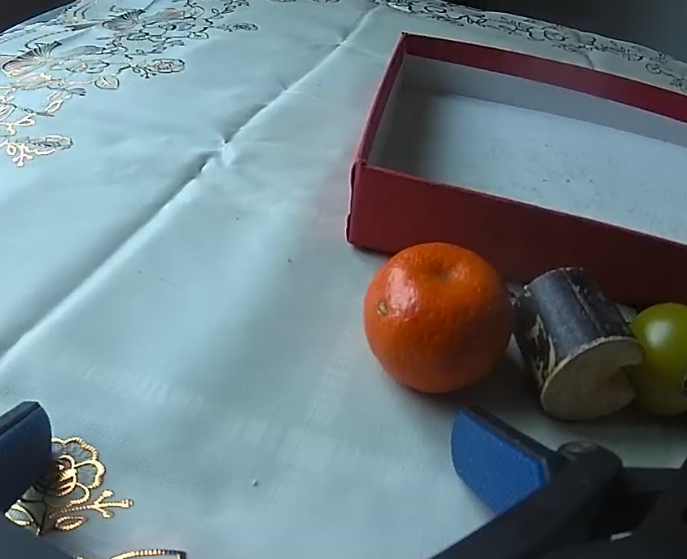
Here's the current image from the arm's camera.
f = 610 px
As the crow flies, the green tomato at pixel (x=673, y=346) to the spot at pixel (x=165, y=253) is 176 mm.
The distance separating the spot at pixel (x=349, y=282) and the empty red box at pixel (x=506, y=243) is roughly 59 mm.
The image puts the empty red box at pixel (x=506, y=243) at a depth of 214 mm.
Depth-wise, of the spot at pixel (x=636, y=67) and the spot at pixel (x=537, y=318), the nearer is the spot at pixel (x=537, y=318).
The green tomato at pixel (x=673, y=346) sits 165 mm from the camera.
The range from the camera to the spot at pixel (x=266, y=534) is 134 mm.
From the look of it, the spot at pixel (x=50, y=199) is 237 mm from the camera.
